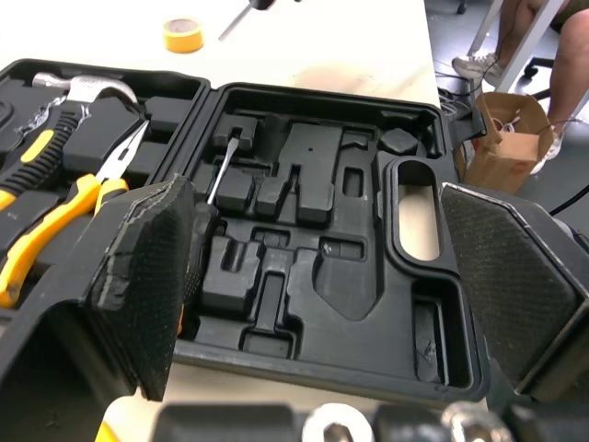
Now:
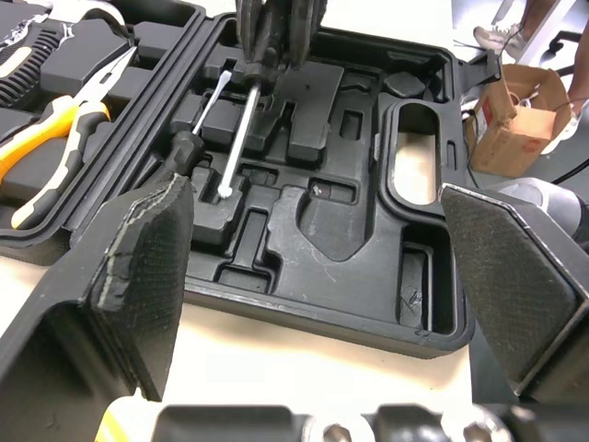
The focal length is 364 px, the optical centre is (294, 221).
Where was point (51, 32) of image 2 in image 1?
[70, 113]
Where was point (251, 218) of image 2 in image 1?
[269, 281]
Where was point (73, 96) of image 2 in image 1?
[94, 174]
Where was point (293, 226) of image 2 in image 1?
[310, 289]
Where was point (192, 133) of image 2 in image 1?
[207, 202]
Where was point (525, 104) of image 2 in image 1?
[508, 129]
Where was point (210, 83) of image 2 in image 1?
[219, 150]
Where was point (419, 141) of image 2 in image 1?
[417, 192]
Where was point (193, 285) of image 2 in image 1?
[225, 356]
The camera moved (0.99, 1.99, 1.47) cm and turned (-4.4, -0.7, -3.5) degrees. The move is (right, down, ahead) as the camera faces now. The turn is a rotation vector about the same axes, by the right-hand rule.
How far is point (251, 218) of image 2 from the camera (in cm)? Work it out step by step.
Same point in image 1: (269, 281)
Lens distortion: small
Without the rotation = (269, 281) rotated by (4.4, 0.7, 3.5) degrees = (271, 251)
Disparity in y = 251 − 218 = 33 px
Pixels from centre = 251 − 221 = 30 px
Depth = (focal length × move down − pixels from centre × move ahead) / disparity = (364 × 1.99 − 30 × 1.47) / 33 = (724.36 − 44.1) / 33 = 680.26 / 33 = 20.6 cm
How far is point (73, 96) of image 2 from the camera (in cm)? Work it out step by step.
Same point in image 1: (94, 174)
Lens distortion: small
Without the rotation = (94, 174) rotated by (4.4, 0.7, 3.5) degrees = (101, 134)
Disparity in y = 134 − 96 = 38 px
Pixels from centre = 134 − 221 = -87 px
Depth = (focal length × move down − pixels from centre × move ahead) / disparity = (364 × 1.99 − (-87) × 1.47) / 38 = (724.36 − (-127.89)) / 38 = 852.25 / 38 = 22.4 cm
